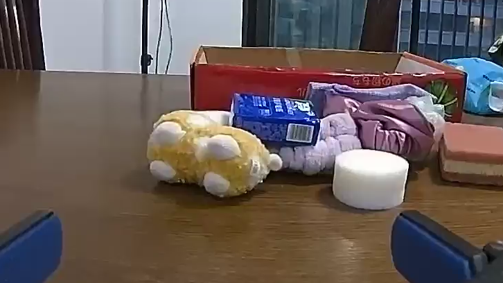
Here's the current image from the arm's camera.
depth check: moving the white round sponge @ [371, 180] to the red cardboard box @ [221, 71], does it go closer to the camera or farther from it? farther
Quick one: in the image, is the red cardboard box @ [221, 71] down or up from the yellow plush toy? up
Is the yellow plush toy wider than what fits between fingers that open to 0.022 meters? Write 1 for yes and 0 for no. 1
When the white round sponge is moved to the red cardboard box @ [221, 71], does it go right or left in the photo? left
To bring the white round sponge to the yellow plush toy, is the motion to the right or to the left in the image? left
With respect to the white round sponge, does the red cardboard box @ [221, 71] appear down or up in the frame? up
